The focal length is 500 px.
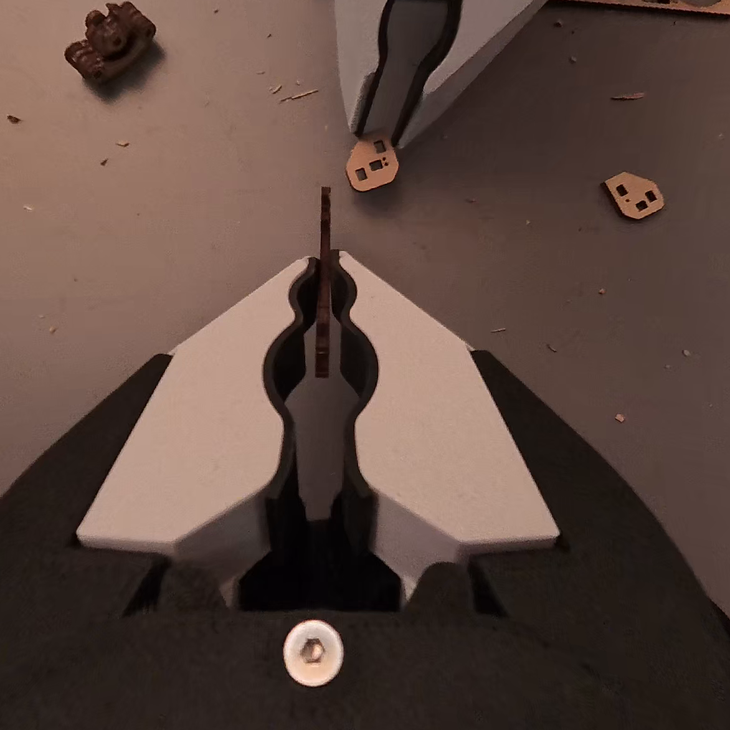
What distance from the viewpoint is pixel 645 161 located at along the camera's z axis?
0.199 m

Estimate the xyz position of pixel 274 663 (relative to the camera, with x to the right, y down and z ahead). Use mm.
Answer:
(-9, 29, 53)

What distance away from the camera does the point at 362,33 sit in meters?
0.137

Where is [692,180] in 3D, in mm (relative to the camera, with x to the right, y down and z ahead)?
(129, -75, 202)

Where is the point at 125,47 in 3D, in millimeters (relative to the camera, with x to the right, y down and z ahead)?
(-85, -113, 159)

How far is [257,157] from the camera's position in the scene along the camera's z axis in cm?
17.4

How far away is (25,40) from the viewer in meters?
0.161

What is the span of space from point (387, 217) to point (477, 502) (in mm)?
132

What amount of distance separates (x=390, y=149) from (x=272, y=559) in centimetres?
14.3

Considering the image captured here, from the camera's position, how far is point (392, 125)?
0.183 meters

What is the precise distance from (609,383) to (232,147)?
16.4cm

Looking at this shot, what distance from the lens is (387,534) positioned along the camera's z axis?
0.074 m

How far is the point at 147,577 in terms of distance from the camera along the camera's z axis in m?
0.063

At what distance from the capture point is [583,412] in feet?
0.630

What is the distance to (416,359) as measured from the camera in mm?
96
